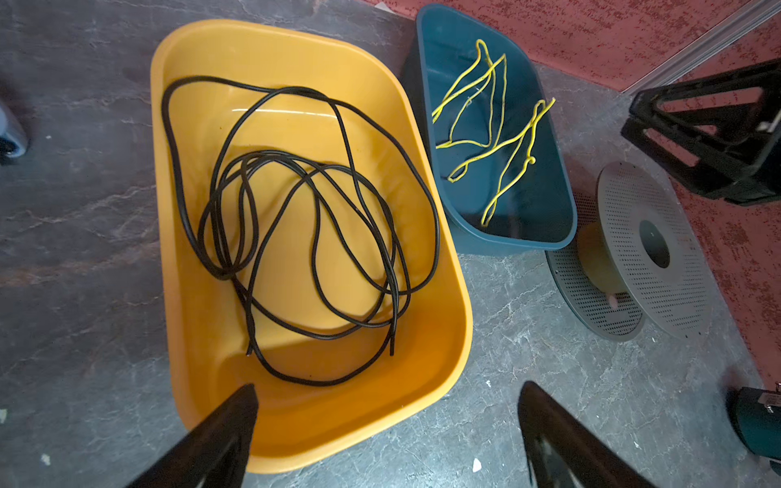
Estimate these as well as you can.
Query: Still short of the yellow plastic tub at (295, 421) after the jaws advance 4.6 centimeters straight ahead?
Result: no
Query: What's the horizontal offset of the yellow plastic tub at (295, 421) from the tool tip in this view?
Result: Probably 4.9 centimeters to the left.
